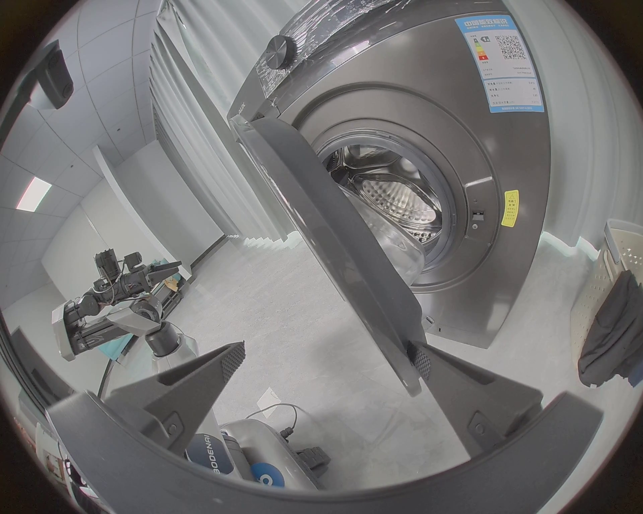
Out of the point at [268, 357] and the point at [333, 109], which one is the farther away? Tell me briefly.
The point at [268, 357], I'd say.
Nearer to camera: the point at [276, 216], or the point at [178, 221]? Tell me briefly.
The point at [276, 216] is closest.
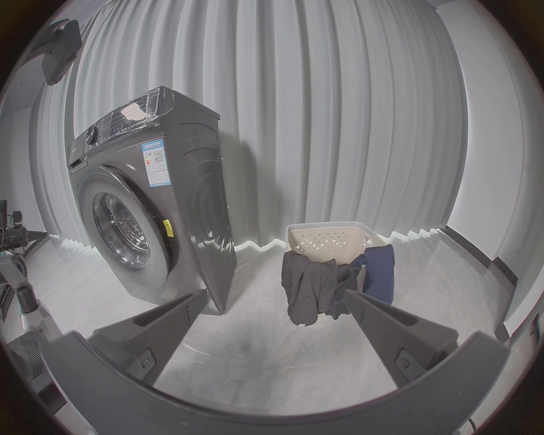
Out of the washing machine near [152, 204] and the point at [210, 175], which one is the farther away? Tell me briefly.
The point at [210, 175], I'd say.
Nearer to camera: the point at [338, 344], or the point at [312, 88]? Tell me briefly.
The point at [338, 344] is closest.
